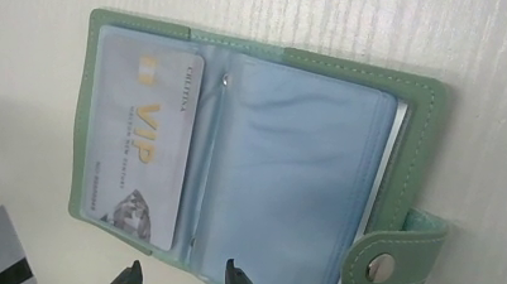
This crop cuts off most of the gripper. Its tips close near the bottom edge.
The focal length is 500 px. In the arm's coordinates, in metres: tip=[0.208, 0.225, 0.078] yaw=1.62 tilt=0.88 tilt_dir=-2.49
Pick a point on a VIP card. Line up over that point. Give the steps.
VIP card: at (143, 148)
Going straight down, the gripper lands at: (268, 241)
Gap right in the image ≈ -0.060 m
Gap up in the image ≈ 0.035 m
Image right, in the arm's axes = (cos(yaw), sin(yaw)) = (cos(1.62), sin(1.62)) = (-0.049, 0.999)
Image up, in the arm's axes = (-sin(yaw), cos(yaw)) = (-0.999, -0.049)
Move = gap right × image right + gap up × image up = -0.060 × (-0.049, 0.999) + 0.035 × (-0.999, -0.049) = (-0.032, -0.062) m
Target = tip + move = (0.208, 0.225) + (-0.032, -0.062) = (0.176, 0.163) m
Distance to move = √((-0.032)² + (-0.062)²) = 0.070 m
Lined up before moving (within 0.02 m)? 0.070 ≥ 0.02, so no
